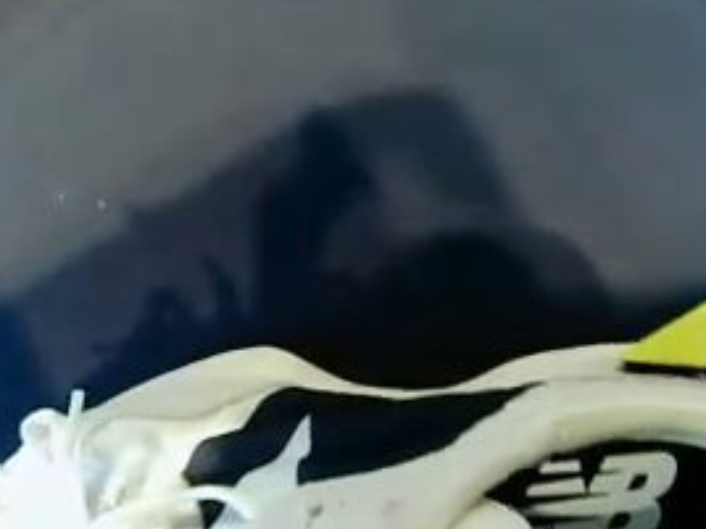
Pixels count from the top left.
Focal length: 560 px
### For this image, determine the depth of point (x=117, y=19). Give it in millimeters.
About 229 mm from the camera.

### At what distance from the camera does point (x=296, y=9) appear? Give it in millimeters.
The camera is 216 mm from point (x=296, y=9).

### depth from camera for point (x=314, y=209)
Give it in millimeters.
About 205 mm from the camera.

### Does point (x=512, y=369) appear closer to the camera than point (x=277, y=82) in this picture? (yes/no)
Yes.

